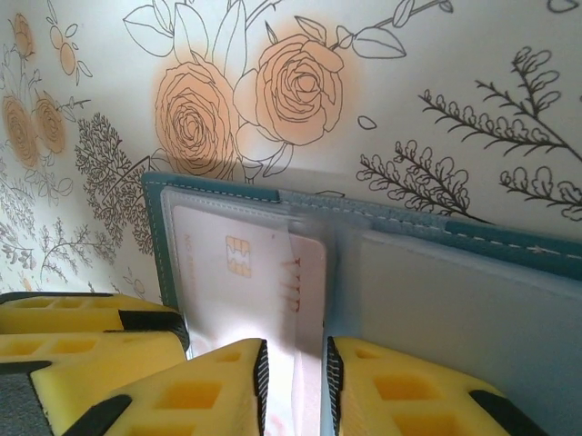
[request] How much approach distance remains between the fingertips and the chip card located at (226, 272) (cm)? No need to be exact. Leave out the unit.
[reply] 2
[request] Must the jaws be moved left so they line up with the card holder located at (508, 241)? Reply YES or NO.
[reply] NO.
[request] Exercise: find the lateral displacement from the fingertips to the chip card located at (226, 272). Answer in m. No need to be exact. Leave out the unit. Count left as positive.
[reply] 0.02
